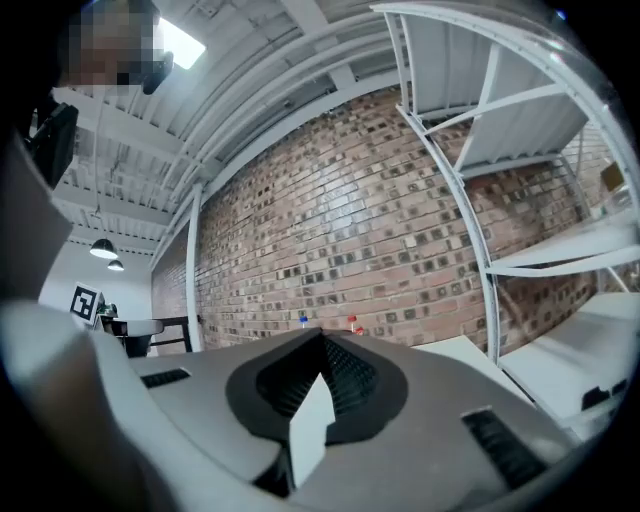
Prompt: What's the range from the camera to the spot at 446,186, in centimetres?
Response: 55.0 cm

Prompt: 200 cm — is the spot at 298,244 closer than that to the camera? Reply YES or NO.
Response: YES

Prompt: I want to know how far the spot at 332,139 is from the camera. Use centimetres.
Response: 87.6 cm

